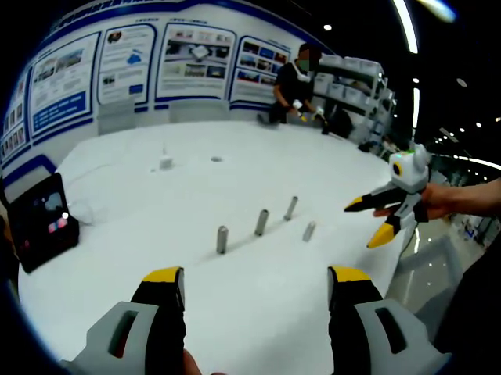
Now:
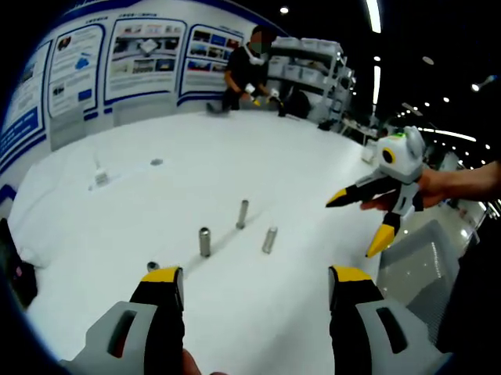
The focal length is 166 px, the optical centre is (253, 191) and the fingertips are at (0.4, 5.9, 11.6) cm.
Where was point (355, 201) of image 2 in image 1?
[369, 208]
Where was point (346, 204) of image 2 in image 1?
[361, 210]
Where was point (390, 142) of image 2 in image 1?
[399, 157]
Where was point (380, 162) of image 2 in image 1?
[392, 174]
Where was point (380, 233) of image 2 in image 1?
[380, 230]
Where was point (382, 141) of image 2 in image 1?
[393, 156]
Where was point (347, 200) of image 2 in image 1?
[362, 206]
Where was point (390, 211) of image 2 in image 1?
[392, 214]
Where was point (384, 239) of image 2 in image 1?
[383, 235]
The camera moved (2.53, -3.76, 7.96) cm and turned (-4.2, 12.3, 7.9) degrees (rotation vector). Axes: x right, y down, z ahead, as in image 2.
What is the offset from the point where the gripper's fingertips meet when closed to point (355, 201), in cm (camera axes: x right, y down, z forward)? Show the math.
In image 1: (369, 208)
Lens distortion: too large to triangulate
Depth by eye ≈ 25.6 cm
Right of the camera ≈ 18.3 cm
Down from the camera ≈ 1.7 cm
From the fingertips = (right, down, depth) − fingertips = (18.3, 1.7, 25.6) − (0.4, 5.9, 11.6) = (17.9, -4.2, 14.0) cm
Between the fingers? no
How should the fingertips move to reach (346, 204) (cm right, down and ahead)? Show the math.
In image 1: (361, 210)
Lens distortion: too large to triangulate
Depth by eye ≈ 26.5 cm
Right of the camera ≈ 16.8 cm
Down from the camera ≈ 2.3 cm
From the fingertips = (right, down, depth) − fingertips = (16.8, 2.3, 26.5) − (0.4, 5.9, 11.6) = (16.4, -3.6, 14.9) cm
Between the fingers? no
